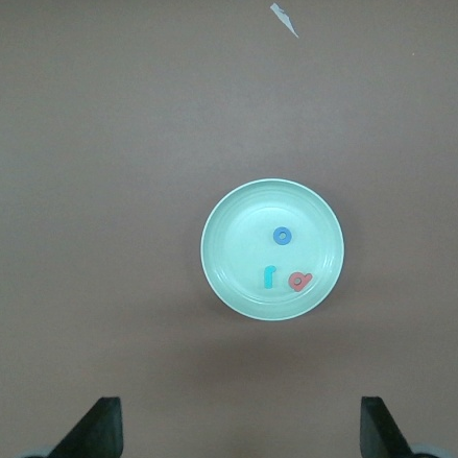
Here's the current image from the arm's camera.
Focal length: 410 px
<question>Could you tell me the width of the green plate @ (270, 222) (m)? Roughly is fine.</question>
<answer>0.20 m</answer>
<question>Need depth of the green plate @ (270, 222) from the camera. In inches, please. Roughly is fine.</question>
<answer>23 in</answer>
